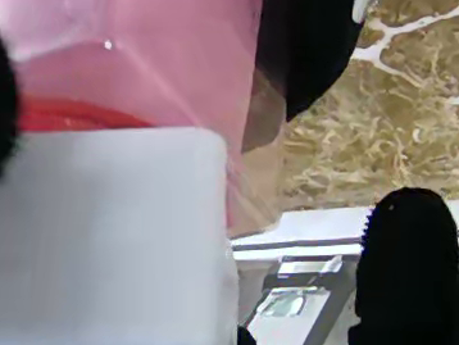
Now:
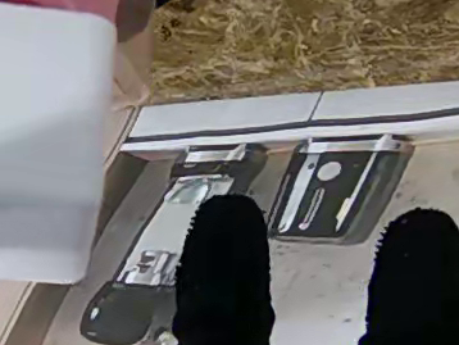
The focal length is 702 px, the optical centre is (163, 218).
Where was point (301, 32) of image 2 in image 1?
[402, 142]
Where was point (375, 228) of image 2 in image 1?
out of view
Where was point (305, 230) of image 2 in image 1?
out of view
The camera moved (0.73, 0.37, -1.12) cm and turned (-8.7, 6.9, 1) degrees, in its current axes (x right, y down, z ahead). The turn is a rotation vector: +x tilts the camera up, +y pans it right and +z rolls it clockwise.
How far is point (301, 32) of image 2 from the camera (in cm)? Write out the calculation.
Match in image 1: (402, 142)
Lens distortion: small
Corrected for the turn = (402, 142) rotated by (8.7, -6.9, -1) degrees = (314, 32)
Shift in x = 314 - 301 = 13 px
Pixels from centre = 314 - 163 = 151 px
Depth = (focal length · move right - pixels from centre · move ahead) / shift = (702 · 0.73 - 151 · (-1.12)) / 13 = (512.46 - (-169.12)) / 13 = 681.58 / 13 = 52.4 cm
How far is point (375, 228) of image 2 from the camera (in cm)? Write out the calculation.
Match in image 1: out of view, so can't triangulate
Estimated depth ≈ 51.6 cm
